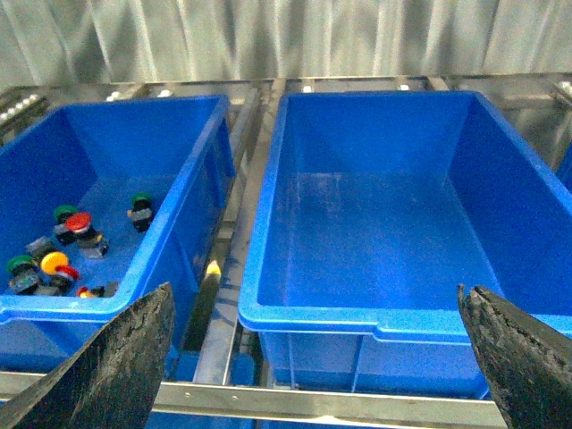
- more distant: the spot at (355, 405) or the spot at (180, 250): spot at (180, 250)
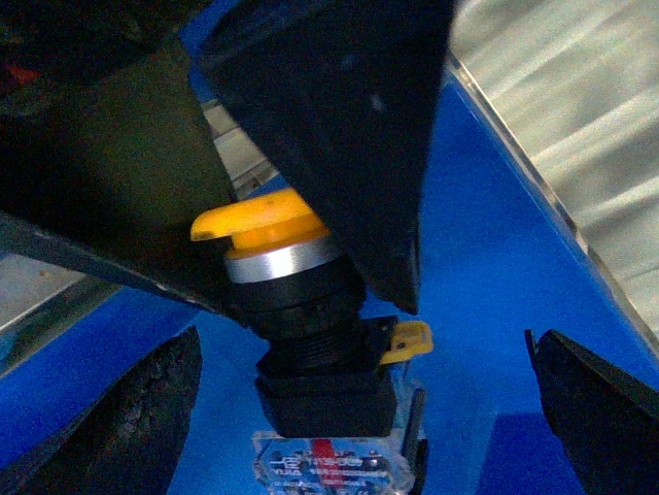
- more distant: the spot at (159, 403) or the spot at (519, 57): spot at (519, 57)
